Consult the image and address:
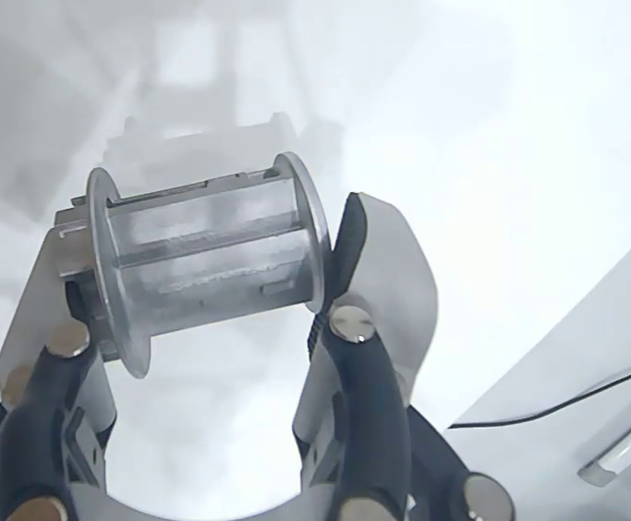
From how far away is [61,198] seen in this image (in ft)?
0.501

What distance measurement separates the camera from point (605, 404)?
38.50 inches

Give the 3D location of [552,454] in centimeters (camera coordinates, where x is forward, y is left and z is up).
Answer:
(100.9, -45.1, -38.5)

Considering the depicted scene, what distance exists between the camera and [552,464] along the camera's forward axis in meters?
1.019

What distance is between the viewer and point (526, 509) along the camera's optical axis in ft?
3.509

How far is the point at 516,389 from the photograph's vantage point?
0.934 metres

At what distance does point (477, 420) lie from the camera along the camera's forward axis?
0.949 m

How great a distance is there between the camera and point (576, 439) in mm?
1001

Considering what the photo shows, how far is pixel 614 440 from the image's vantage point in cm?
102.2

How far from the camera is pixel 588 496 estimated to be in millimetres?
1073
